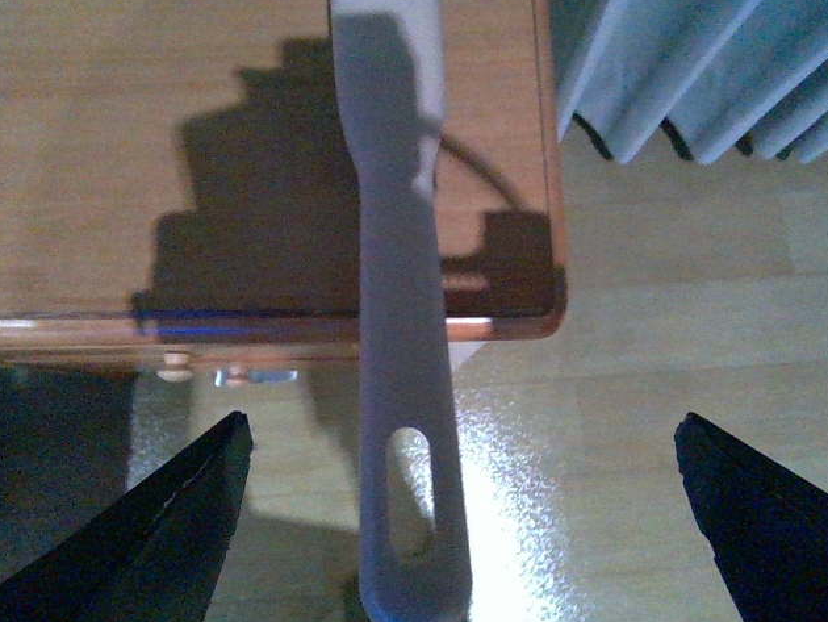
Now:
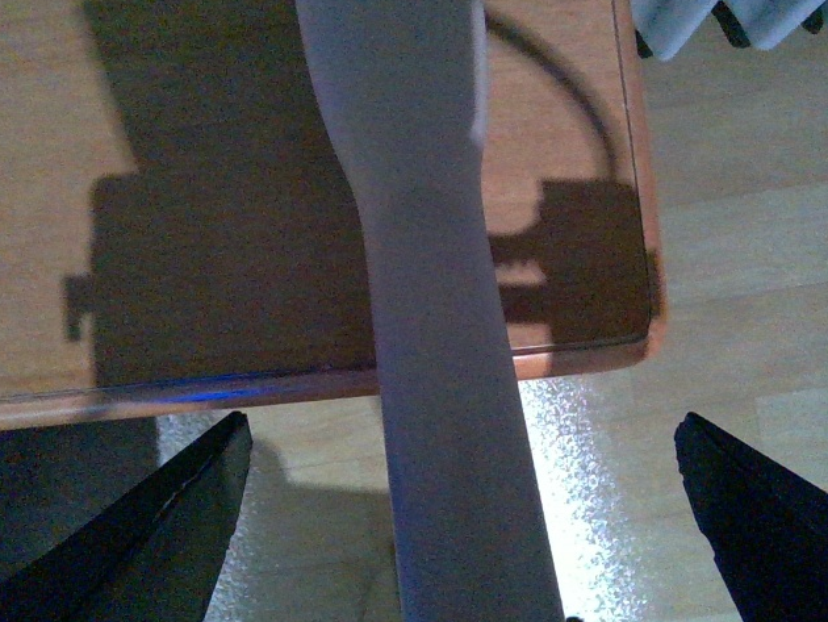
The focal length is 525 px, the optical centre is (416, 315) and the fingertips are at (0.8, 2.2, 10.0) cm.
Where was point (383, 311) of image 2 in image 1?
[367, 247]
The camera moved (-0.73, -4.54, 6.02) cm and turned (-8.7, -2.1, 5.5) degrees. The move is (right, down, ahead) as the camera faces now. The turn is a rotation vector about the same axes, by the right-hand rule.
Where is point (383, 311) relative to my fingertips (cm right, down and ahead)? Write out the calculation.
Same point in image 1: (367, 247)
Lens distortion: small
Without the rotation = (367, 247) rotated by (8.7, 2.1, -5.5) degrees = (375, 168)
Disparity in y = 168 − 311 = -143 px
Pixels from centre = 168 − 315 = -147 px
Depth = (focal length × move down − pixels from centre × move ahead) ÷ disparity = (525 × (-4.54) − (-147) × 6.02) ÷ (-143) = (-2383.5 − (-884.94)) ÷ (-143) = -1498.56 ÷ (-143) = 10.5 cm
Right of the camera = (x − centre x) × depth ÷ focal length = (383 − 416) × 10.5 ÷ 525 = -0.7 cm
Down from the camera = (y − centre y) × depth ÷ focal length = (311 − 315) × 10.5 ÷ 525 = -0.1 cm
From the fingertips = (right, down, depth) − fingertips = (-0.7, -0.1, 10.5) − (0.8, 2.2, 10.0) = (-1.5, -2.3, 0.5) cm
Between the fingers? no
